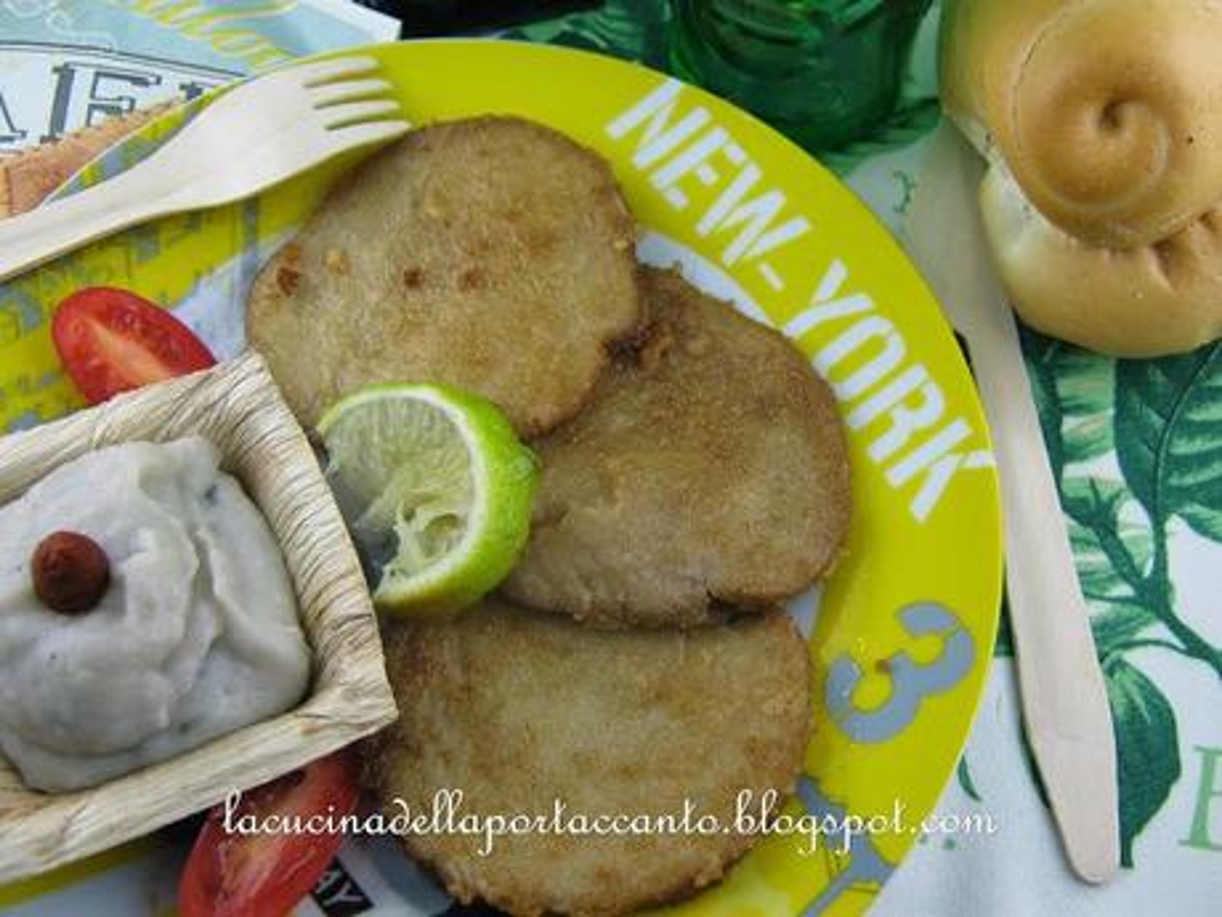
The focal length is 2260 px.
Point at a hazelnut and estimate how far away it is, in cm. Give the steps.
Location: (70, 572)
Edges: (57, 532), (83, 610)
Size in pixels = sqrt((83 - 57)**2 + (610 - 532)**2) = 82 px
Physical size ~ 1.5 cm
Distance = focal length * physical size / size in pixels = 2260 * 1.5 / 82 = 41.3 cm
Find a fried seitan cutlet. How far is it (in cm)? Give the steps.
Location: (458, 275)
Edges: (248, 322), (633, 235)
Size in pixels = sqrt((633 - 248)**2 + (322 - 235)**2) = 395 px
Physical size ~ 8.7 cm
Distance = focal length * physical size / size in pixels = 2260 * 8.7 / 395 = 49.8 cm
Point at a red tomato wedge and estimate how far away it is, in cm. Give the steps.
Location: (123, 344)
Edges: (51, 330), (213, 360)
Size in pixels = sqrt((213 - 51)**2 + (360 - 330)**2) = 165 px
Physical size ~ 3.5 cm
Distance = focal length * physical size / size in pixels = 2260 * 3.5 / 165 = 47.9 cm
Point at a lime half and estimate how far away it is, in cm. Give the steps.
Location: (429, 493)
Edges: (383, 386), (476, 599)
Size in pixels = sqrt((476 - 383)**2 + (599 - 386)**2) = 232 px
Physical size ~ 4.7 cm
Distance = focal length * physical size / size in pixels = 2260 * 4.7 / 232 = 45.8 cm
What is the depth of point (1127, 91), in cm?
46.6
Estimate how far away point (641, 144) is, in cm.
51.9
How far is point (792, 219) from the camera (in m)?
0.51
